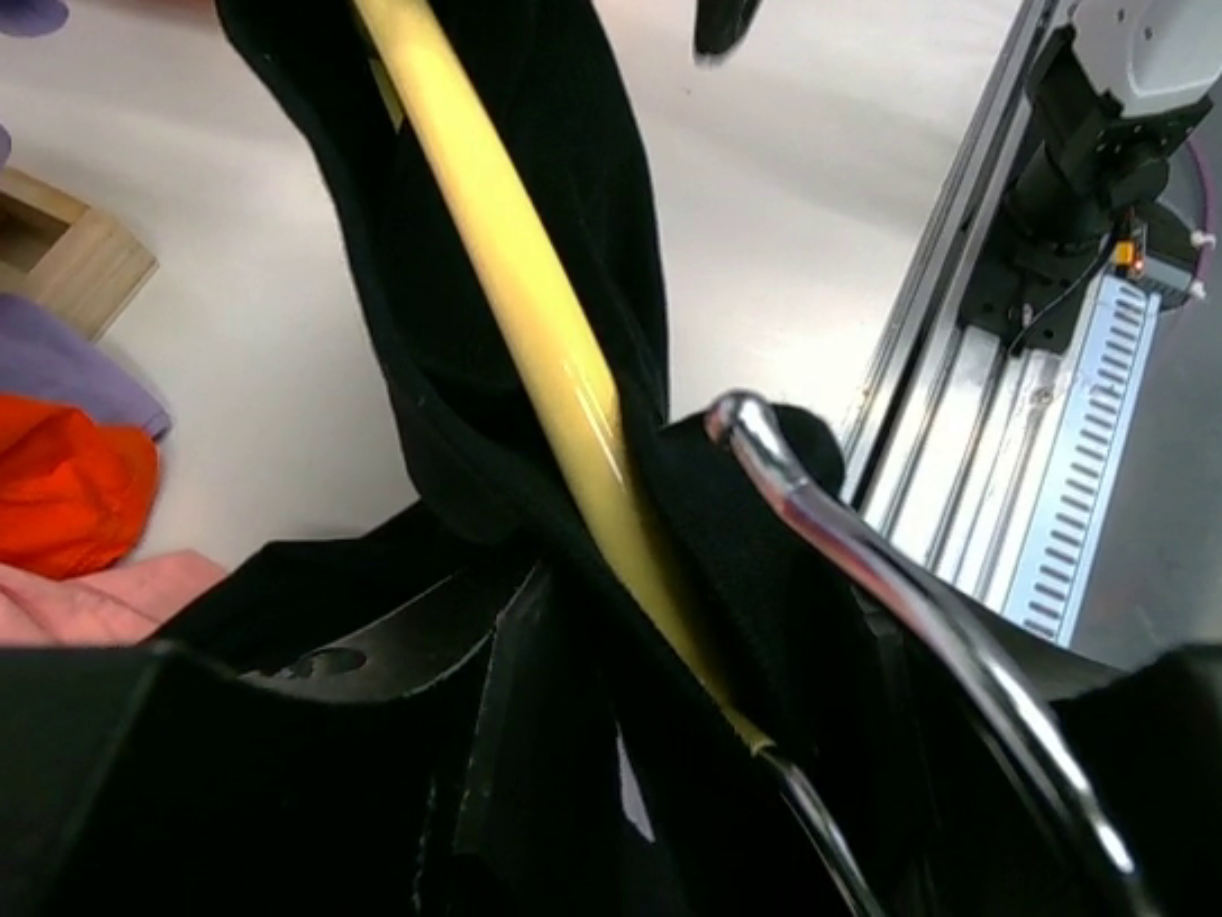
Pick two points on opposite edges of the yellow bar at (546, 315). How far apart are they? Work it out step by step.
Real size ~ 1.1 cm
Edges: (503, 335), (577, 302)
Size in the image = sqrt((577 - 503)**2 + (335 - 302)**2) = 81 px
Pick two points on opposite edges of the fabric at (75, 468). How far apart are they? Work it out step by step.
Real size ~ 8.3 cm
Edges: (75, 410), (75, 574)
Size in the image = 574 - 410 = 164 px
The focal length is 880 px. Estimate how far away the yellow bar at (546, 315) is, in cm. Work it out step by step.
Depth = focal length * real size / size in the image = 880 * 1.1 / 81 = 12.0 cm
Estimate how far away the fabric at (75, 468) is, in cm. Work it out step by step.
Depth = focal length * real size / size in the image = 880 * 8.3 / 164 = 44.5 cm
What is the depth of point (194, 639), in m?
0.418
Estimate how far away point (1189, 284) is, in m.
0.564
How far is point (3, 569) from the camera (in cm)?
39.3
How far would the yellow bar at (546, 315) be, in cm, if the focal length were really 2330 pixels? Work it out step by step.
Depth = focal length * real size / size in the image = 2330 * 1.1 / 81 = 31.6 cm
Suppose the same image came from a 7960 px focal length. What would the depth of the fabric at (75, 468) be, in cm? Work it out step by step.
Depth = focal length * real size / size in the image = 7960 * 8.3 / 164 = 402.9 cm
